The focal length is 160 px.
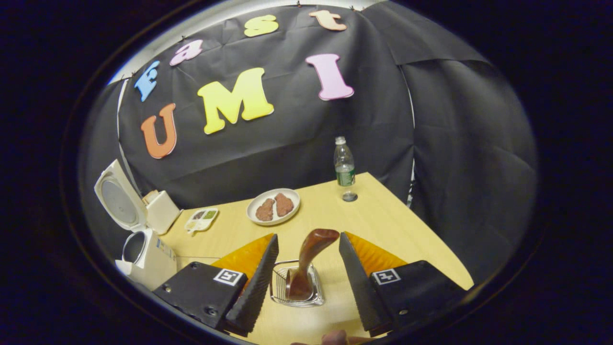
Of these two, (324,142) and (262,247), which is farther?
(324,142)

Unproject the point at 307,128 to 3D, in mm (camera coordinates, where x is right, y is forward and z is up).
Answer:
(1, 648, 236)

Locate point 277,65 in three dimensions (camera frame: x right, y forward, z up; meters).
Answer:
(-0.141, 0.533, 0.588)

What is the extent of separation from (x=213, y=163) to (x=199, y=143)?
0.14 m

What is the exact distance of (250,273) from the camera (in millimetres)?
74

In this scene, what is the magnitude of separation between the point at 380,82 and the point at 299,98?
450 mm

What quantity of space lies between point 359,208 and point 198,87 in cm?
94.6

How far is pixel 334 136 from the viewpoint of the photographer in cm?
67.9

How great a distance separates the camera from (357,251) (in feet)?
0.33

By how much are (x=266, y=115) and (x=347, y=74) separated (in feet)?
1.49

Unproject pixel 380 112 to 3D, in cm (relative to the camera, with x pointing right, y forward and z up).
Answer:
(37.0, 65.6, 36.4)

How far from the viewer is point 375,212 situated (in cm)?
40.3

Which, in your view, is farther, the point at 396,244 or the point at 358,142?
the point at 358,142

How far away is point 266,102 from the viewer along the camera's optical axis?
594mm

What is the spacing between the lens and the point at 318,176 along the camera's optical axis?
737 millimetres

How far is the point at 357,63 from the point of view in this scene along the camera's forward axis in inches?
21.62

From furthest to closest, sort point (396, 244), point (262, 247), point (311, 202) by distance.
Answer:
point (311, 202), point (396, 244), point (262, 247)

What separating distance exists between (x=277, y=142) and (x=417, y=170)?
32.46 inches

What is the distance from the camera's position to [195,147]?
594 mm

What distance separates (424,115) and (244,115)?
903mm

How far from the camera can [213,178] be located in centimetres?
65.9

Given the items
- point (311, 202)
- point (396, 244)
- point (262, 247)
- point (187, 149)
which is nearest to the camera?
point (262, 247)
